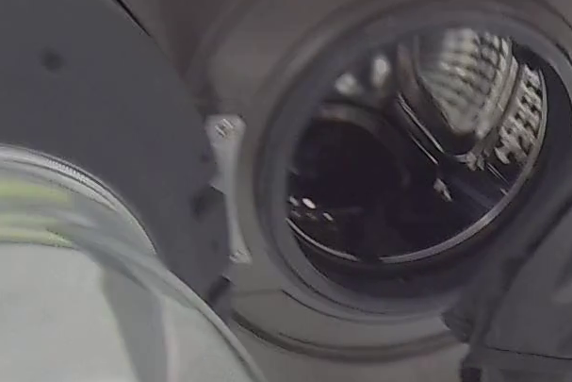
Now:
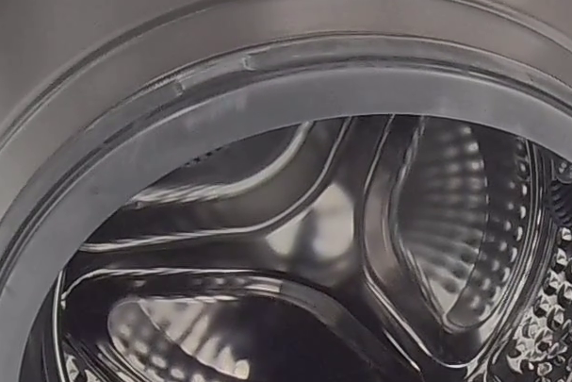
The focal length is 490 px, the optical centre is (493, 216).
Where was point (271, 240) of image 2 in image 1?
[335, 82]
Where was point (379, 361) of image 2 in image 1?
[406, 157]
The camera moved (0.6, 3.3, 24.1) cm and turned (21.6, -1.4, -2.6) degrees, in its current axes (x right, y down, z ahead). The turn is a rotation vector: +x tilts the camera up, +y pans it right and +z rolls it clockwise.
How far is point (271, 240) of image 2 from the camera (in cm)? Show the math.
In image 1: (335, 82)
Lens distortion: too large to triangulate
Depth by eye ~ 41.1 cm
